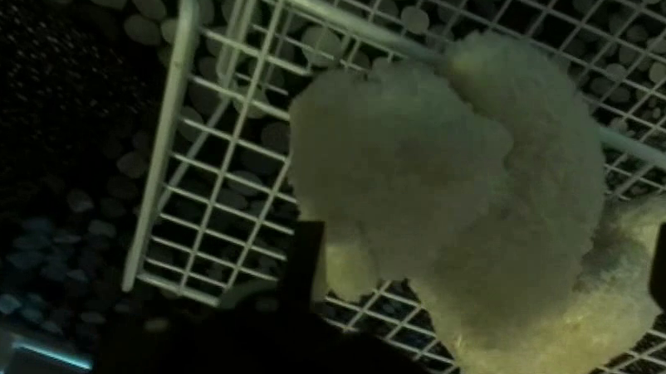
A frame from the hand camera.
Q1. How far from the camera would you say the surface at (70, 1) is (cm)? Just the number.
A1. 65.0

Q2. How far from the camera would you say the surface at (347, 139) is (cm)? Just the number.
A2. 19.3

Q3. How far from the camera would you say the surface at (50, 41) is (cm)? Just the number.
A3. 62.7

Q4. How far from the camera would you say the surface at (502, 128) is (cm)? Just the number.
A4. 19.6

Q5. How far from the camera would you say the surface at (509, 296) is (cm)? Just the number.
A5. 20.7

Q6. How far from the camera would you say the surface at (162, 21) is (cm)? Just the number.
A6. 66.1

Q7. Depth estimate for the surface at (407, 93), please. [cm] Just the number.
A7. 19.3

